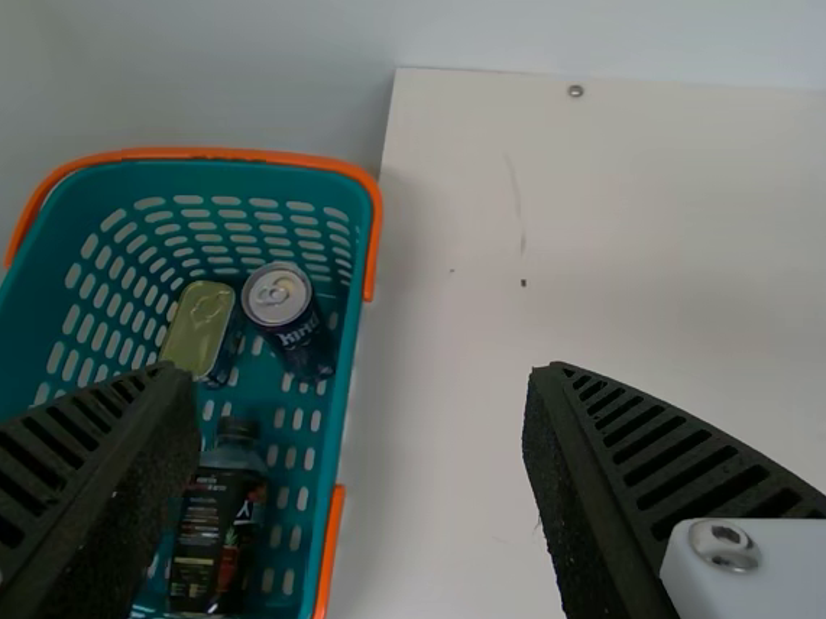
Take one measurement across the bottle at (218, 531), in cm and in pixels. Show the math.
True size ≈ 15.8 cm
Endpoints: (204, 613), (239, 418)
Size in the image = sqrt((239 - 204)^2 + (613 - 418)^2) = 198 px
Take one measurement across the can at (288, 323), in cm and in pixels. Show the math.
True size ≈ 4.9 cm
Endpoints: (263, 334), (320, 311)
Size in the image = sqrt((320 - 263)^2 + (334 - 311)^2) = 61 px
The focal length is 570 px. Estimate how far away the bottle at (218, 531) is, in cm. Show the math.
Distance from the camera = focal length * true size / size in the image = 570 * 15.8 / 198 = 45.5 cm
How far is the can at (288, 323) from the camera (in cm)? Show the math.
Distance from the camera = focal length * true size / size in the image = 570 * 4.9 / 61 = 45.8 cm
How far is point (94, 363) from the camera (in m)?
0.49
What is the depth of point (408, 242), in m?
0.47
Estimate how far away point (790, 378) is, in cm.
41.4
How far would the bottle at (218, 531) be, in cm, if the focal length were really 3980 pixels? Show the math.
Distance from the camera = focal length * true size / size in the image = 3980 * 15.8 / 198 = 317.6 cm
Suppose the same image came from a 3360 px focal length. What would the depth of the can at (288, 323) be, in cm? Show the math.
Distance from the camera = focal length * true size / size in the image = 3360 * 4.9 / 61 = 269.9 cm
